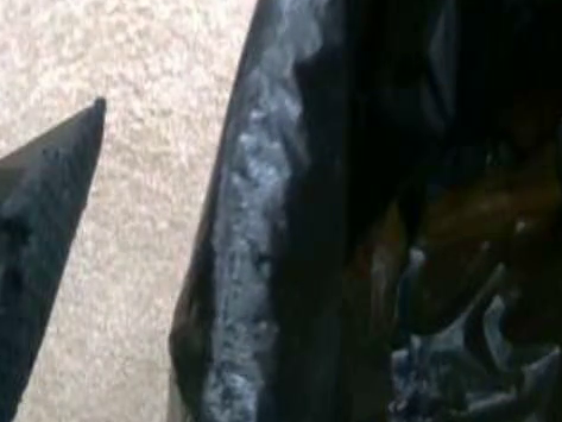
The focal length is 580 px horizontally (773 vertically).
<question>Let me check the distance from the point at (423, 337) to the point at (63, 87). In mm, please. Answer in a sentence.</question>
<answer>The direct distance between the point at (423, 337) and the point at (63, 87) works out to 277 mm.</answer>
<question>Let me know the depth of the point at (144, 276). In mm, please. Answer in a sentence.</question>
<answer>Relative to the camera, the point at (144, 276) sits at a depth of 399 mm.</answer>
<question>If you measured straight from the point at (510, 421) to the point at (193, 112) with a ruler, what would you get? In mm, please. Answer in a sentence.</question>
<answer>The point at (193, 112) lies at a distance from the point at (510, 421) of about 259 mm.</answer>
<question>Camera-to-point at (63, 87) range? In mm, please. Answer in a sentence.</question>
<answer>Measured from the camera, the point at (63, 87) is 410 mm away.</answer>
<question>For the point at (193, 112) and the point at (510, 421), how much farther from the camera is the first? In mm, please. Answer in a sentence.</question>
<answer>The range offset of the point at (193, 112) beyond the point at (510, 421) is 72 mm.</answer>
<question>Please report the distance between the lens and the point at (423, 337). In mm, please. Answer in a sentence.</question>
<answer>The range from the camera to the point at (423, 337) is 369 mm.</answer>
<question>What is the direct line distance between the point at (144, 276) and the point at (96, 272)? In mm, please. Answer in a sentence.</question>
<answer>Between the point at (144, 276) and the point at (96, 272), the distance is 31 mm.</answer>
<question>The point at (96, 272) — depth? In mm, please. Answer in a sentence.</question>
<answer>From the viewpoint of this photo, the point at (96, 272) is 394 mm away.</answer>
